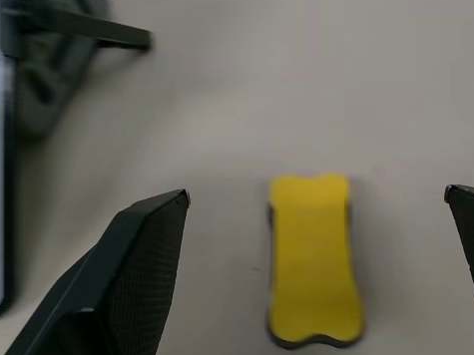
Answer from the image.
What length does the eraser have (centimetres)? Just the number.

6.4

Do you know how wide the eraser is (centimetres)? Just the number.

3.0

